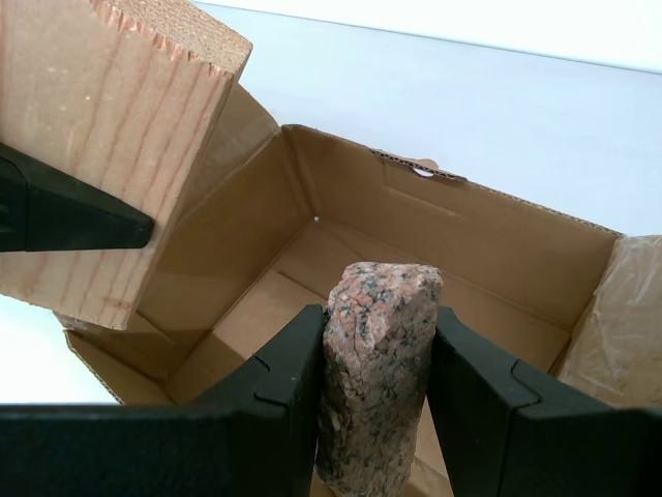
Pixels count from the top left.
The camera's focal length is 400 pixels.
Find the depth of the surface at (x=576, y=37).
0.416m

depth from camera for the surface at (x=197, y=252)
0.274m

depth of the surface at (x=435, y=110)
0.431m

How far does the camera sit from the surface at (x=328, y=166)?
0.299m

Which is closest to the camera between the surface at (x=577, y=281) and the surface at (x=355, y=34)?
The surface at (x=577, y=281)

How far is it from the surface at (x=328, y=166) over to the surface at (x=435, y=110)?
0.194m

how far apart the surface at (x=577, y=281) and the surface at (x=355, y=34)
0.467m

Report the depth value at the surface at (x=506, y=205).
0.219m

